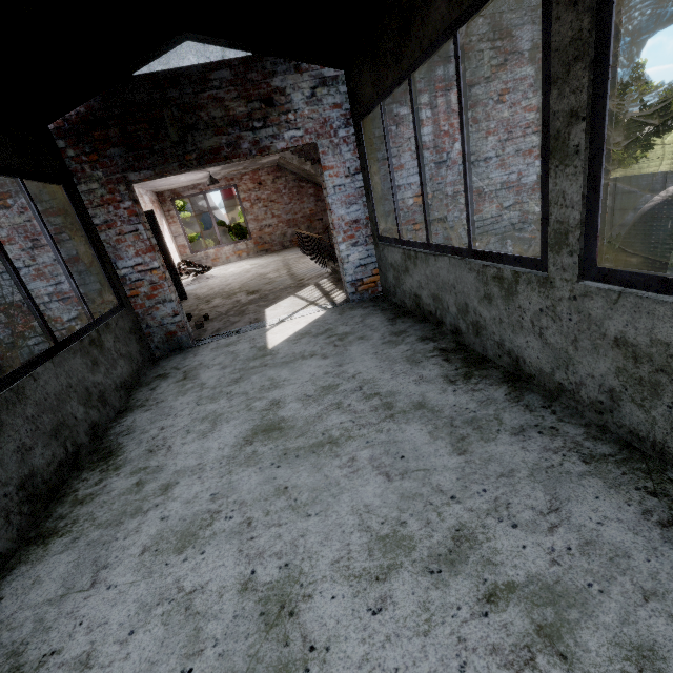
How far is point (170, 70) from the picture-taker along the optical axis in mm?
3791

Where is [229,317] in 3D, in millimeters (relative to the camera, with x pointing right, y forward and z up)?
(-1880, 5926, 343)

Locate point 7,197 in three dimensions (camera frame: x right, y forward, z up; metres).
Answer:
(-3.75, 3.84, 1.59)

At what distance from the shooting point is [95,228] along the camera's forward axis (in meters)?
4.09

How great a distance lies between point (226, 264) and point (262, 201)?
2983 millimetres

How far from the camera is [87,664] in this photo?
136 cm

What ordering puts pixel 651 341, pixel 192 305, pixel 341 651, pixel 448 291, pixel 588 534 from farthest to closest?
1. pixel 192 305
2. pixel 448 291
3. pixel 651 341
4. pixel 588 534
5. pixel 341 651

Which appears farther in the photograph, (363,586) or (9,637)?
(9,637)

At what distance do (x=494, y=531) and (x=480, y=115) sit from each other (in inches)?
206

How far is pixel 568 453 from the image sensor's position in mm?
1779

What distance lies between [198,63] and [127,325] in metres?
3.16

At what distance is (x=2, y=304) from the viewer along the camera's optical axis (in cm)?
416

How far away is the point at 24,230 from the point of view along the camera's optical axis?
13.0 ft

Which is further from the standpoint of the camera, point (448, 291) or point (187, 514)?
point (448, 291)

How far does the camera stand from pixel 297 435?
242cm

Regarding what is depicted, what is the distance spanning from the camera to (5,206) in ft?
12.7

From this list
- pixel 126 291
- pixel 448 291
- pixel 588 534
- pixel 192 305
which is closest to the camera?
pixel 588 534

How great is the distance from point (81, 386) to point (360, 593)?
2.93 m

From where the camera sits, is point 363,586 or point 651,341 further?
point 651,341

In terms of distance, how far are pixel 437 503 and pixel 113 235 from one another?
4.63 meters

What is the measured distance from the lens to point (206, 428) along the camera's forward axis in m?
2.78

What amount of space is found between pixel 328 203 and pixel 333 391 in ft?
9.70

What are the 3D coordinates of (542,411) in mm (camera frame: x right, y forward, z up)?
(1289, 2109, -471)
